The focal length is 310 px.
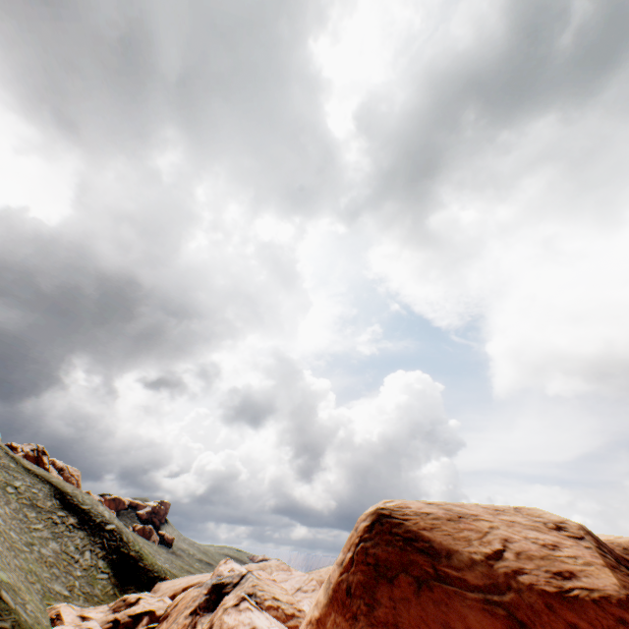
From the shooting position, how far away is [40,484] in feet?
136

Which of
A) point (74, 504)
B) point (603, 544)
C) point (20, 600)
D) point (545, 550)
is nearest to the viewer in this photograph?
point (545, 550)

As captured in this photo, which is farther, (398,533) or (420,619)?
(398,533)

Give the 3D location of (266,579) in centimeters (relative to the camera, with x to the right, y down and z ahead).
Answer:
(-317, 1762, 2092)

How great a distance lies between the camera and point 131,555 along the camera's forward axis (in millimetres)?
39875

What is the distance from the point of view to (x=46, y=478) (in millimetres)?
44562

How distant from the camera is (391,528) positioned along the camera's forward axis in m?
11.0

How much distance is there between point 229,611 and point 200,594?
10667mm

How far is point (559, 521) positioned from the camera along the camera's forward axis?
43.2 feet

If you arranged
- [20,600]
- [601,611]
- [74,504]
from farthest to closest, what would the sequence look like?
[74,504] → [20,600] → [601,611]

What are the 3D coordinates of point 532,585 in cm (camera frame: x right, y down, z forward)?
(621, 773, 898)

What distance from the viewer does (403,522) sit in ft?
36.8

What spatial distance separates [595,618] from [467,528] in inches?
145

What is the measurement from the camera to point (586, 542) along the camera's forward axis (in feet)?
37.5

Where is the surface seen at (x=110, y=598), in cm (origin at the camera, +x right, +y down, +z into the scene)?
(-2184, 3037, 3369)

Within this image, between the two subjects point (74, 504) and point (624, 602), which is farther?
point (74, 504)

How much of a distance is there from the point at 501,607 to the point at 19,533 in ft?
321

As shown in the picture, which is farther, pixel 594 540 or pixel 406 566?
pixel 594 540

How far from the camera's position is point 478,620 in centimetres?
833

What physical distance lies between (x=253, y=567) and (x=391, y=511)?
3143 centimetres

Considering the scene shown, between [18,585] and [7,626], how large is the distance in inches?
231

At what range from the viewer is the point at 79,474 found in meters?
78.4

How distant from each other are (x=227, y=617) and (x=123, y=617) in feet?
57.0
